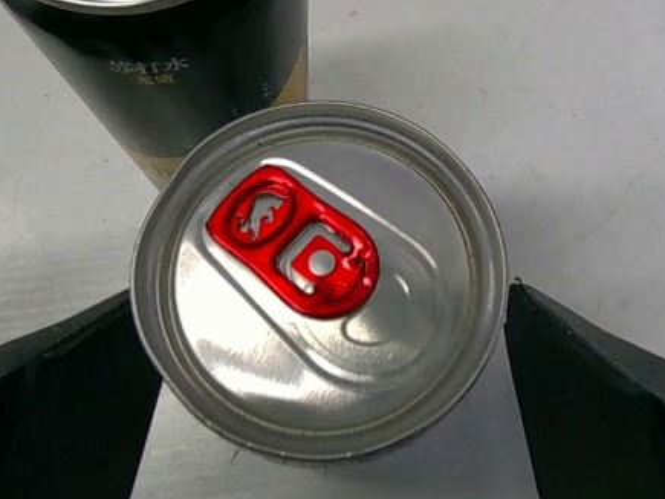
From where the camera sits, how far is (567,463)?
0.10m

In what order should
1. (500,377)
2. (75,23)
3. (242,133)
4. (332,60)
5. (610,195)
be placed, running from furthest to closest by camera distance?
(332,60) → (610,195) → (500,377) → (242,133) → (75,23)

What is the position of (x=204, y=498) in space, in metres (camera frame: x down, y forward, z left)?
(0.079, 0.196, 0.041)

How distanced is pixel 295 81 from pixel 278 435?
7.8 cm

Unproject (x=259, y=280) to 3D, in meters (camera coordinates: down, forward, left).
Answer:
(0.005, 0.105, 0.013)

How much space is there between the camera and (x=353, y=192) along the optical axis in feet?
0.36

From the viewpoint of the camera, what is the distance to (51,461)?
0.309 feet

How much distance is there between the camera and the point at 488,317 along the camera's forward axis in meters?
0.10

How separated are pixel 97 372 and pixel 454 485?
0.13 metres

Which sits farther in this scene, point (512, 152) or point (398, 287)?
point (512, 152)

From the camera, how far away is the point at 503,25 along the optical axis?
25.7 centimetres

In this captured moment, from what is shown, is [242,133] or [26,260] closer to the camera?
[242,133]

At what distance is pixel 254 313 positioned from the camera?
0.10m

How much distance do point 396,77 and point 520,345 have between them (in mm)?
148

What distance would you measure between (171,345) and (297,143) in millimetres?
42

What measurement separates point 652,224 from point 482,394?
0.10 metres

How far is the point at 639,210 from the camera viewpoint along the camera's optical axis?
0.23 m

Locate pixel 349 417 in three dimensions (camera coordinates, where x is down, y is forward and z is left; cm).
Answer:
(2.7, 9.7, -0.3)

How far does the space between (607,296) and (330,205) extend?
0.15 metres

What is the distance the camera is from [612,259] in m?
0.22

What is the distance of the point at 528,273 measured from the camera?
0.22 metres

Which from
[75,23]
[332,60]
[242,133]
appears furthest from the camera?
[332,60]

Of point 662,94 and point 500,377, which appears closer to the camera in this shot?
point 500,377
